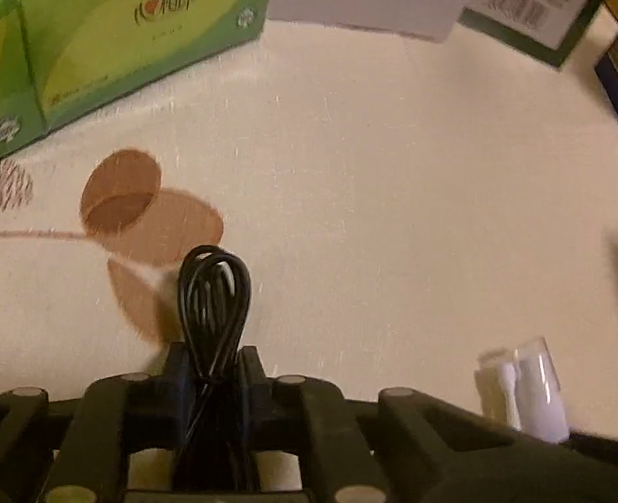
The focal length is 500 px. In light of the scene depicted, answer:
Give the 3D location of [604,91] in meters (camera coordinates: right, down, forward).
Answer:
(0.265, -0.132, 0.361)

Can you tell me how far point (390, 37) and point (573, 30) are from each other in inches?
6.36

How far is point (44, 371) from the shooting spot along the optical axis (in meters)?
0.148

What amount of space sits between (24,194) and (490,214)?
0.218 m

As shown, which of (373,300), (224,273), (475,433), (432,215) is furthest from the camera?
(432,215)

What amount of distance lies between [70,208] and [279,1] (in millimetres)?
168

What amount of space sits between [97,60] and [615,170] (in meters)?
0.336

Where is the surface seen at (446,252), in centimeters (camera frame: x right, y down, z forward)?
(6.3, 0.1, 22.1)

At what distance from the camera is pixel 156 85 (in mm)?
221

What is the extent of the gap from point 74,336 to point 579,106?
1.209 ft

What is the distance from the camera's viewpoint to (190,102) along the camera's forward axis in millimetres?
221

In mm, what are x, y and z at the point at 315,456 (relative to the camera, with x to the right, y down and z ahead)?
(2, 33, 75)

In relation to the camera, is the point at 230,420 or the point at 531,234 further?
the point at 531,234

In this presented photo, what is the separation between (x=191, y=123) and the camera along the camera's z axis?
0.705 ft

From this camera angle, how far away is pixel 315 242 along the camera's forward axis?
0.669 ft

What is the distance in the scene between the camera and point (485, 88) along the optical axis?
0.297 m

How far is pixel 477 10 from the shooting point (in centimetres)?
32.2

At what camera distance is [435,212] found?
23.1cm

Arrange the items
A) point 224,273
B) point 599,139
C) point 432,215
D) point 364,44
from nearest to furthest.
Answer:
point 224,273 < point 432,215 < point 364,44 < point 599,139

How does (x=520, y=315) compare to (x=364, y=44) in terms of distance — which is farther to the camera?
(x=364, y=44)

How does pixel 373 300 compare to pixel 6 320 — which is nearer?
pixel 6 320

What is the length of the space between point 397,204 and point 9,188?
171mm

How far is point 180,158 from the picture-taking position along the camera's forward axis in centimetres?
20.4
